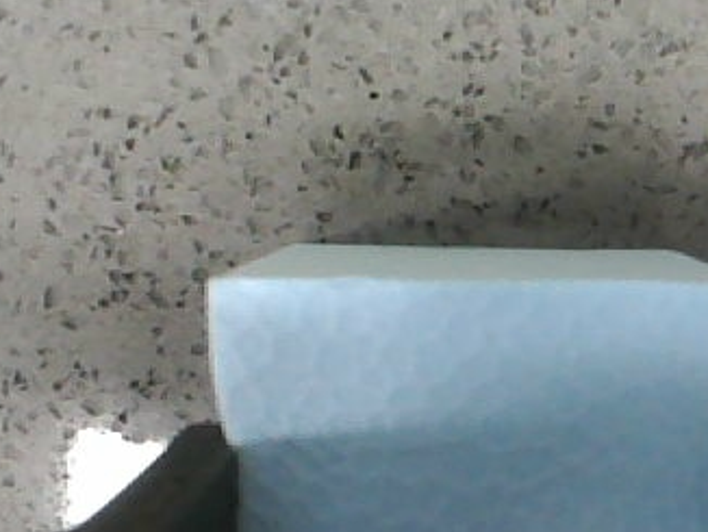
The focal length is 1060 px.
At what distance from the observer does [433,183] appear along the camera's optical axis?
0.171 meters

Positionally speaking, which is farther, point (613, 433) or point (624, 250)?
point (624, 250)

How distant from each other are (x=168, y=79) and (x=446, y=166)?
0.046 metres

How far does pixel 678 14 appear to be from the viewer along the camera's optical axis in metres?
0.166

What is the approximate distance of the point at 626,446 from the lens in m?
0.109

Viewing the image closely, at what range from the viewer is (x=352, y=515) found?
11.1cm

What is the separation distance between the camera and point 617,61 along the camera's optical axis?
0.168 m

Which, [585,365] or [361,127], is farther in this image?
[361,127]

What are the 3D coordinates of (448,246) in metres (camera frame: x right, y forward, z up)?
(0.015, 0.171, 0.003)

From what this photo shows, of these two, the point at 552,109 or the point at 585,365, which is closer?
the point at 585,365

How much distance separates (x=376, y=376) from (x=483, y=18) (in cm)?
8.0

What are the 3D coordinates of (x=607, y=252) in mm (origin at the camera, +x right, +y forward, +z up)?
(36, 150, 2)

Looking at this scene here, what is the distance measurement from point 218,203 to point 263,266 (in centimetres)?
5.0

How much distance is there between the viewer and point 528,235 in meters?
0.170

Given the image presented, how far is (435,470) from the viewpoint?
0.111 meters

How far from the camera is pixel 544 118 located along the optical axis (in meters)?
0.169

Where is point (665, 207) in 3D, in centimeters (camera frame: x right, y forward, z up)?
(5.1, 16.9, 1.0)

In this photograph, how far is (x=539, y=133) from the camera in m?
0.169

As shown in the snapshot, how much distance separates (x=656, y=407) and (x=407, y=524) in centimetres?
2.9

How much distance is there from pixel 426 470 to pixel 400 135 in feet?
0.240

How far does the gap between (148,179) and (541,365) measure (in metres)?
0.086
